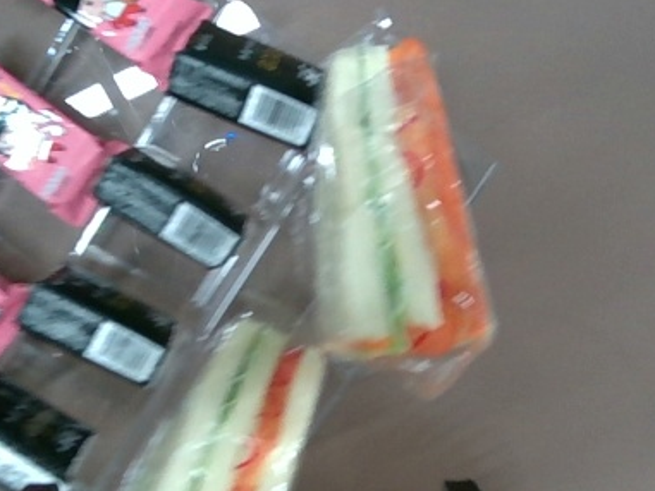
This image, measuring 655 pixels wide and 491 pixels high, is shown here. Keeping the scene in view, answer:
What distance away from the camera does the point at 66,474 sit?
0.332m

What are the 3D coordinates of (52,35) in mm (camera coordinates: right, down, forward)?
(-181, -138, 429)

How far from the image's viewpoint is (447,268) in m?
0.234

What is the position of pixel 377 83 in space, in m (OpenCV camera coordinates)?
(0.021, -0.068, 0.282)

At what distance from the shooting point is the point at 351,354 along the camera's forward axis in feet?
0.732

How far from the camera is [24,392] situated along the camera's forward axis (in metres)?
0.364

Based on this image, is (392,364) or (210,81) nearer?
(392,364)

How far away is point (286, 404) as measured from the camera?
11.68 inches

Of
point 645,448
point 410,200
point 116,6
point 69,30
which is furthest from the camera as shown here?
point 645,448

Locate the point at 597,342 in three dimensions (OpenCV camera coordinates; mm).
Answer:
(202, 73, 503)

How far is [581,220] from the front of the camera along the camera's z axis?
486mm

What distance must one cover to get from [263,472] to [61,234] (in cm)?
25.5

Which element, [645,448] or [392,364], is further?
[645,448]

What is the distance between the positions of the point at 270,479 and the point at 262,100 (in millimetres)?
170

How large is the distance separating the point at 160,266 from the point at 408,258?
267 millimetres

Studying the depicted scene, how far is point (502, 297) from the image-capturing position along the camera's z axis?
1.606 feet

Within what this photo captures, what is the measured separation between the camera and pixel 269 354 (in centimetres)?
30.9

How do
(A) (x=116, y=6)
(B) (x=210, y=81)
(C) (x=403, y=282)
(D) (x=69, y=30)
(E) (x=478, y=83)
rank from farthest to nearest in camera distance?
1. (E) (x=478, y=83)
2. (D) (x=69, y=30)
3. (A) (x=116, y=6)
4. (B) (x=210, y=81)
5. (C) (x=403, y=282)

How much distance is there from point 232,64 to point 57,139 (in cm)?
13.4

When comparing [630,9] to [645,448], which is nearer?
[630,9]

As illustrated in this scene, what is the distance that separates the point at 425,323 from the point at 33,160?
0.268 metres

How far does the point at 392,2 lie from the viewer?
1.471 feet

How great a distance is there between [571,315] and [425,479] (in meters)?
0.167
